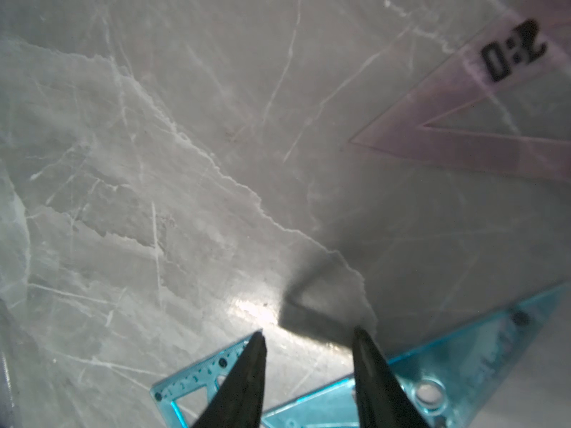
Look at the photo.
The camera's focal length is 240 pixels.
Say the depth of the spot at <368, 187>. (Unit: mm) around 86 mm
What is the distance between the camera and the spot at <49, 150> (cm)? around 13.5 cm
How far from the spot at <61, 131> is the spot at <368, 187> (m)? around 0.155 m
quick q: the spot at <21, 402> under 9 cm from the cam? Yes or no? no
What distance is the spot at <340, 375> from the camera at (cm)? around 9.9 cm
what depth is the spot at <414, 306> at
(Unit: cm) around 8.6 cm
